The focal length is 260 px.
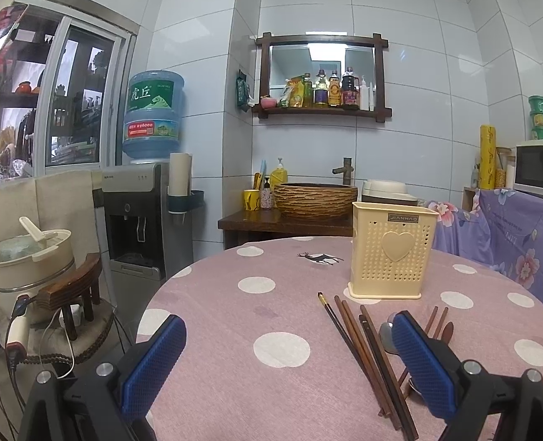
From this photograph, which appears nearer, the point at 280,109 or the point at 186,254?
the point at 186,254

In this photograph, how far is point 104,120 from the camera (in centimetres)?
93.8

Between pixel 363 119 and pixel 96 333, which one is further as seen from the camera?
pixel 363 119

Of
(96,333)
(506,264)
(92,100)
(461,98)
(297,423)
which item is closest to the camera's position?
(297,423)

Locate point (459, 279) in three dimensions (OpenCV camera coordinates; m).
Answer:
(0.418, 0.123, 0.445)

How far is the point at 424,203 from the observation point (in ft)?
3.390

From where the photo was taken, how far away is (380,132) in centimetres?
127.9

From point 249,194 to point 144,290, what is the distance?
2.294ft

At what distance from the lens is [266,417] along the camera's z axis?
0.177 m

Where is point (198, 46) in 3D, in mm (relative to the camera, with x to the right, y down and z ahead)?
(-371, -863, 1016)

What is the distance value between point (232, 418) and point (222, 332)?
0.463 feet

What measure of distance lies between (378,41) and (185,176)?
129.8 centimetres

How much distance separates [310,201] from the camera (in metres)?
1.009

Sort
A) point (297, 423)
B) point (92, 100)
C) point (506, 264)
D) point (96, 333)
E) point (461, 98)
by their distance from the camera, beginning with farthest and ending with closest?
point (461, 98) → point (92, 100) → point (506, 264) → point (96, 333) → point (297, 423)

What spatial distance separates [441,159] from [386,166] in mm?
351

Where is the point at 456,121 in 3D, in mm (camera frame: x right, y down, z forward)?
(1071, -623, 1142)

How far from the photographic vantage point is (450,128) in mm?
1162

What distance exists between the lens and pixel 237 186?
1283 millimetres

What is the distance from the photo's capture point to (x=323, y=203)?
100.5 cm

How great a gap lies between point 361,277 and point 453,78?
1529mm

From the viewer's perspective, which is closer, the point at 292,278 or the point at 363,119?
the point at 292,278

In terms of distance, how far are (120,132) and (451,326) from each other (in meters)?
1.377

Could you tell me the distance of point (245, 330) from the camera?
0.317 meters
